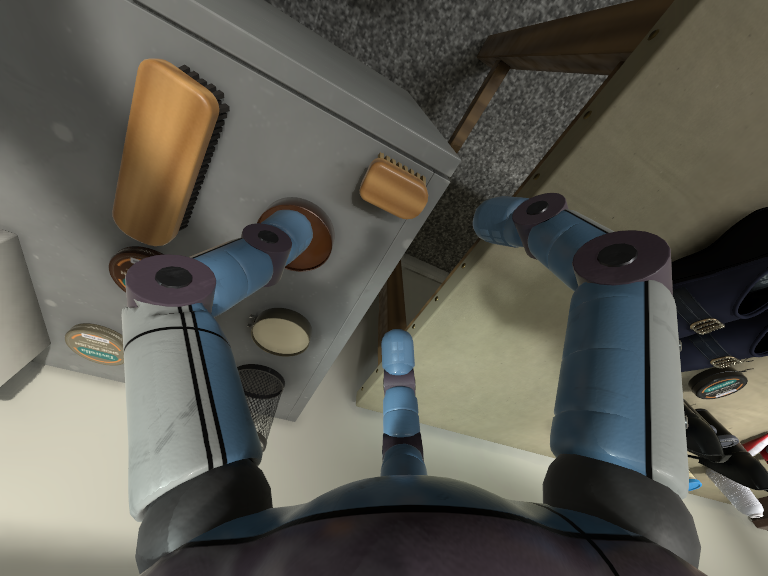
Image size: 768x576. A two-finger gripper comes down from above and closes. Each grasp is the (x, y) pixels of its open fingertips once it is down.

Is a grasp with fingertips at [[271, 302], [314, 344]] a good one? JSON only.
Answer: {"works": true}

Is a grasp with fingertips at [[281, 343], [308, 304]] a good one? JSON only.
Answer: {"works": false, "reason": "finger_hits_object"}

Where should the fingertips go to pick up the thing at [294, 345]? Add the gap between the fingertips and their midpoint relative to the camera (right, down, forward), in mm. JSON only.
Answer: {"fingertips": [[246, 317], [314, 338]], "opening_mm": 90, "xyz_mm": [-134, 53, 376]}

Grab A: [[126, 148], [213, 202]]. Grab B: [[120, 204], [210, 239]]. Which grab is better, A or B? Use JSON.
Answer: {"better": "A", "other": "off_balance"}

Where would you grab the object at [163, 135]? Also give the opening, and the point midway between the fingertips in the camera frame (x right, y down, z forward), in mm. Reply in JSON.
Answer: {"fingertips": [[123, 136], [224, 187]], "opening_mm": 78, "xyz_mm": [-176, -106, 243]}

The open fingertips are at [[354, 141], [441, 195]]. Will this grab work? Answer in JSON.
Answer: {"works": true}

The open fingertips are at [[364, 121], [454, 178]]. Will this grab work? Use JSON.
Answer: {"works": false, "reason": "slips"}

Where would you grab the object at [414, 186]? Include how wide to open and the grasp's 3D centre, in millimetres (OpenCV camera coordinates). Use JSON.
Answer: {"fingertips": [[349, 154], [431, 209]], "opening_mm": 88, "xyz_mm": [8, -92, 254]}

